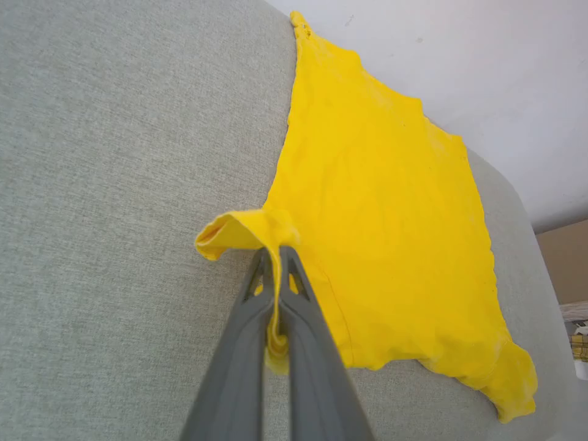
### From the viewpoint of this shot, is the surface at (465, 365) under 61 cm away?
Yep

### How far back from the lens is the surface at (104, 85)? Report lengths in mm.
~191 mm

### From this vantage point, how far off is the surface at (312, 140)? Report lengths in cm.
~27.2 cm

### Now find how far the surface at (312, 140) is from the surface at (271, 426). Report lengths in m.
~0.220 m

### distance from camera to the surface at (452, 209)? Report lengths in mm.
~384 mm

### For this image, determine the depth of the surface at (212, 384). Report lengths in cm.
~5.9 cm

